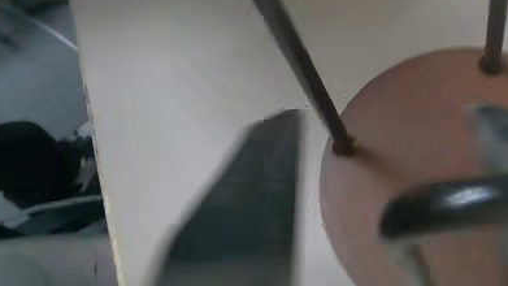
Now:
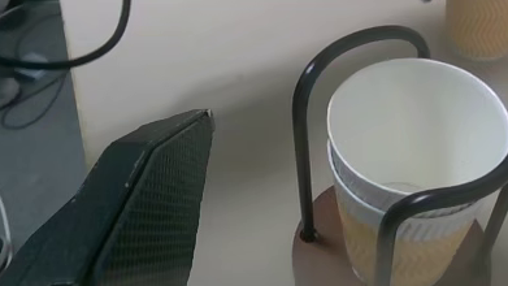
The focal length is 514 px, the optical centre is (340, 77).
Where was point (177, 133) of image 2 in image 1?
on the gripper
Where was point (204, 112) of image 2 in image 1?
on the gripper
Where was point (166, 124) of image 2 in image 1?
on the gripper
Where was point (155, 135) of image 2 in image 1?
on the gripper
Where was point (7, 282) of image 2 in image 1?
on the gripper
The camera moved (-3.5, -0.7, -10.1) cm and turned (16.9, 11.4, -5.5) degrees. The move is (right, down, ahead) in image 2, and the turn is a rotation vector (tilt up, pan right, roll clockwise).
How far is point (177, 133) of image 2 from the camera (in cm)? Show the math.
Match in image 1: it moves with the camera, so can't triangulate
Estimated depth ≈ 8.4 cm
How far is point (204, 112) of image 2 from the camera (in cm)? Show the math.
Match in image 1: it moves with the camera, so can't triangulate
Estimated depth ≈ 9.8 cm
